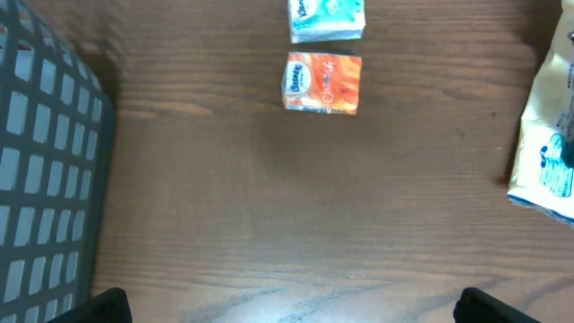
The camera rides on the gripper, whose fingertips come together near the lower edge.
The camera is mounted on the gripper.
> Operator question: how far should I jog the arm left/right and up/down to center on the orange pack @ (322, 74)? (in centimeters) Return JSON. Positive means left and down.
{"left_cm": -3.2, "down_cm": -2.7}
> How much left-right adjustment before the fingers are lined up with the teal pack @ (324, 20)? (in centimeters) Return JSON. Use signs: + is left.
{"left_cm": -3.5}
> Compute the depth of the orange pack @ (322, 74) in camera coordinates. (in centimeters) Return JSON.
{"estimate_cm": 32.8}
